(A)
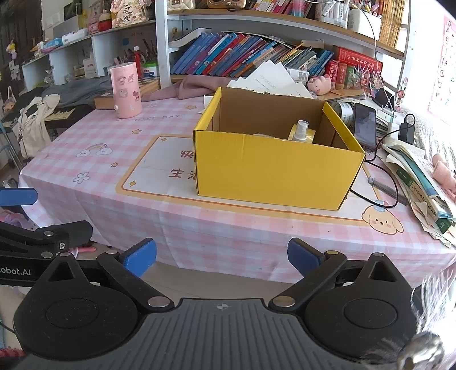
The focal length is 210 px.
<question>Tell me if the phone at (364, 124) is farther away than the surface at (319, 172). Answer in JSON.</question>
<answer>{"answer": true}</answer>
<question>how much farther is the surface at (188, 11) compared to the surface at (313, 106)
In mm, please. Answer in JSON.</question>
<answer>{"answer_mm": 153}</answer>
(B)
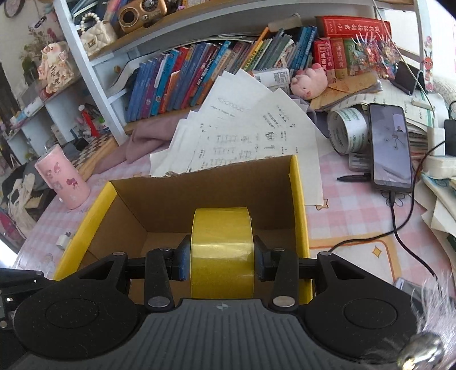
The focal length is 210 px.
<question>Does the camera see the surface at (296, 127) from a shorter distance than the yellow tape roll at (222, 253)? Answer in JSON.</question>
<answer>{"answer": false}</answer>
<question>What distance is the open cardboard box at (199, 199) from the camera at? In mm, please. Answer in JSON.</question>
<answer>{"answer_mm": 254}</answer>
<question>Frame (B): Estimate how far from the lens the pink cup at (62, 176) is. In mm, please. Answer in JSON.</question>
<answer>{"answer_mm": 420}</answer>
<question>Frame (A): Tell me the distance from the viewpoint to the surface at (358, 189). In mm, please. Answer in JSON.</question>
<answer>{"answer_mm": 366}</answer>
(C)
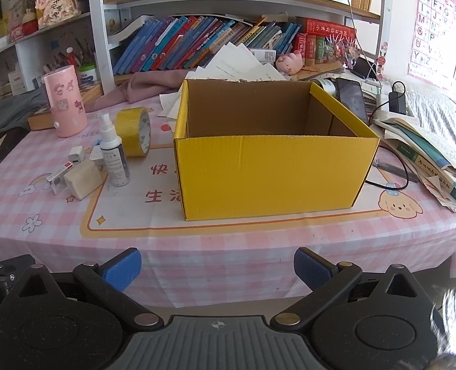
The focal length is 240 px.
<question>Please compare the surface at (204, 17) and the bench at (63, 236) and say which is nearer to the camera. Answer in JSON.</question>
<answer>{"answer": "bench at (63, 236)"}</answer>
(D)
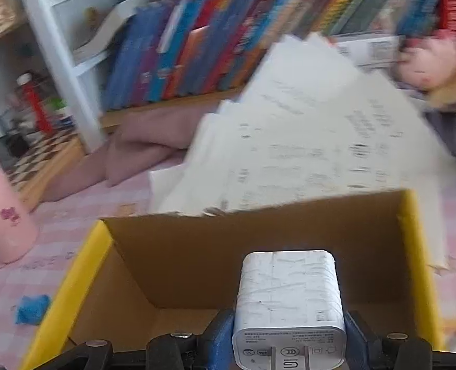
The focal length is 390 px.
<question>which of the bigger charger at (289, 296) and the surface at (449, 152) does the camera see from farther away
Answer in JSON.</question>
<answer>{"answer": "surface at (449, 152)"}</answer>
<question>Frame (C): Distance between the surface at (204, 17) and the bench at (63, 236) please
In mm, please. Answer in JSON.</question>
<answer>{"answer_mm": 744}</answer>
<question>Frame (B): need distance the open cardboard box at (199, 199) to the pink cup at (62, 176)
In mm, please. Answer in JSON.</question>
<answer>{"answer_mm": 403}</answer>
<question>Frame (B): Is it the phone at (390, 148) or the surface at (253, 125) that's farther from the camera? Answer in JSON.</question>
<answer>{"answer": "surface at (253, 125)"}</answer>
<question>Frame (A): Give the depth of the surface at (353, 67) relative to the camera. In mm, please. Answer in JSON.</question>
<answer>{"answer_mm": 635}</answer>
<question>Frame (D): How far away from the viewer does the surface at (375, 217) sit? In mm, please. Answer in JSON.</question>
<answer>{"answer_mm": 245}</answer>
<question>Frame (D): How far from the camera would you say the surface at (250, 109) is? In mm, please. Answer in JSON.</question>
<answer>{"answer_mm": 544}</answer>
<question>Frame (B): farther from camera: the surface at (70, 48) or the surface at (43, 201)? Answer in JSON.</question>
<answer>{"answer": "surface at (43, 201)"}</answer>
